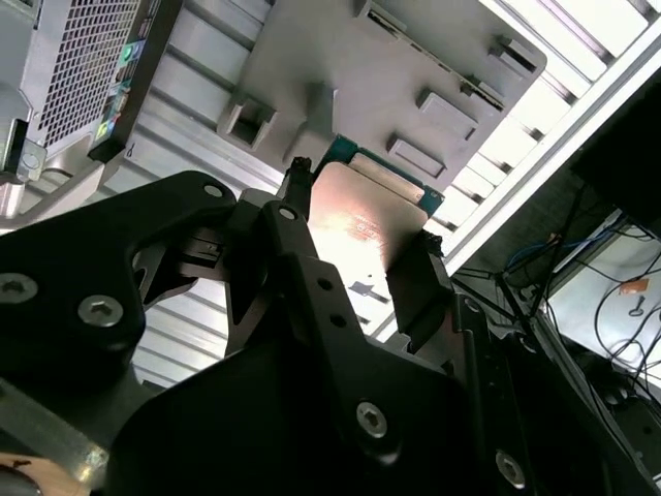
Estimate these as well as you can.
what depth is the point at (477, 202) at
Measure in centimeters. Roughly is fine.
around 42 centimeters

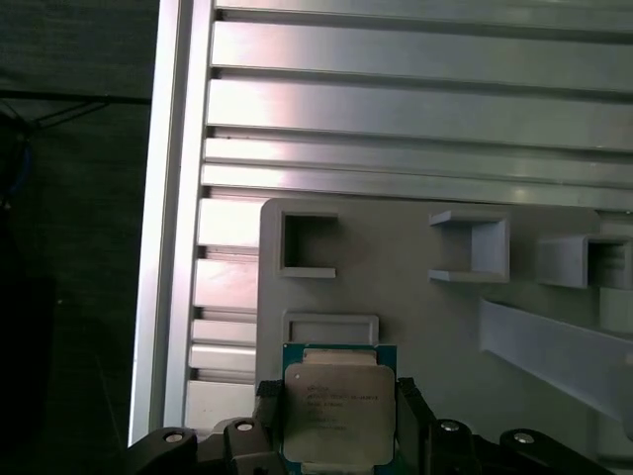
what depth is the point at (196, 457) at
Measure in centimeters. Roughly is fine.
around 10 centimeters

